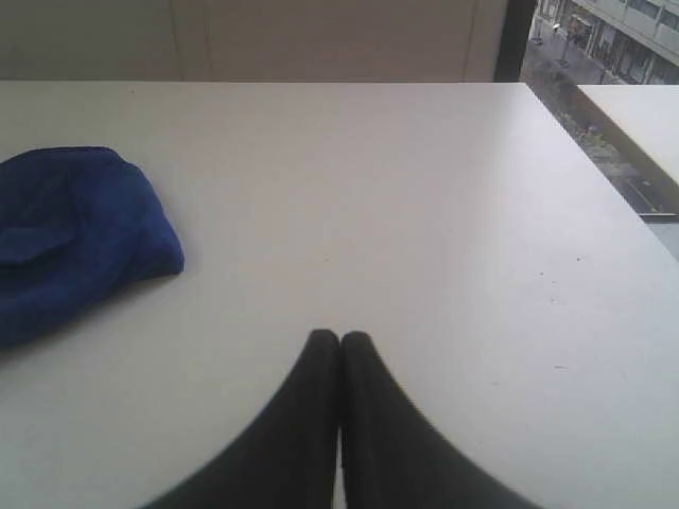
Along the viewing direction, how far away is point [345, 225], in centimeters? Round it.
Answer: The camera is 43cm from point [345, 225].
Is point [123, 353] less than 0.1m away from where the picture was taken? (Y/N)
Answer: N
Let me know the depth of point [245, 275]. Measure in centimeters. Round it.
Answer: The depth is 38cm.
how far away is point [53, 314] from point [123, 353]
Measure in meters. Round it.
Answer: approx 0.05m
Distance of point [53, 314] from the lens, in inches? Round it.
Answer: 13in.
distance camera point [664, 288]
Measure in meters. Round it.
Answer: Depth: 0.38m.
